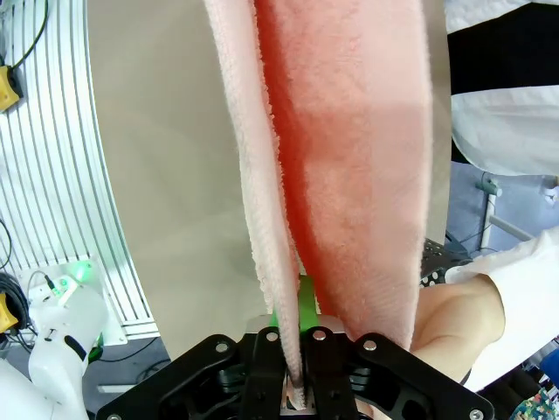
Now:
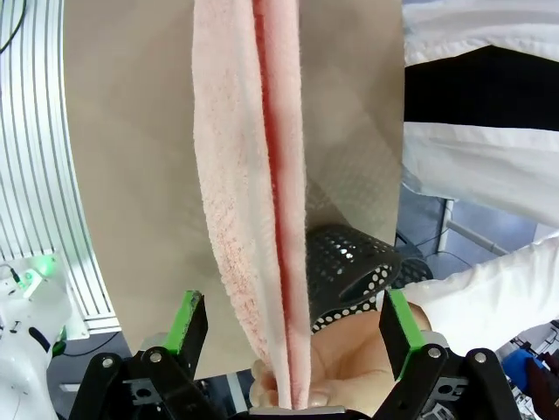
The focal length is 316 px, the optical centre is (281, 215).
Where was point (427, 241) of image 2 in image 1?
[471, 237]
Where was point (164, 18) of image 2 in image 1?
[195, 13]
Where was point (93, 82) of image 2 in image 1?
[123, 82]
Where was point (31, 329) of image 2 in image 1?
[66, 337]
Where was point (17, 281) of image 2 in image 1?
[52, 287]
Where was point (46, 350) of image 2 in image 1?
[82, 358]
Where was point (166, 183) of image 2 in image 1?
[206, 185]
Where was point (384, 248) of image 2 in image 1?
[436, 249]
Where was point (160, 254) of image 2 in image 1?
[201, 259]
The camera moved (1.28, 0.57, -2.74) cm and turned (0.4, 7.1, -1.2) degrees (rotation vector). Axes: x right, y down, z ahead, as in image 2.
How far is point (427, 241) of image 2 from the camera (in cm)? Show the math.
Same point in image 1: (471, 237)
Lens distortion: too large to triangulate
Depth ≈ 194.6 cm
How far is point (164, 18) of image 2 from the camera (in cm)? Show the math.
Same point in image 1: (195, 13)
Lens distortion: too large to triangulate
Depth ≈ 38.5 cm
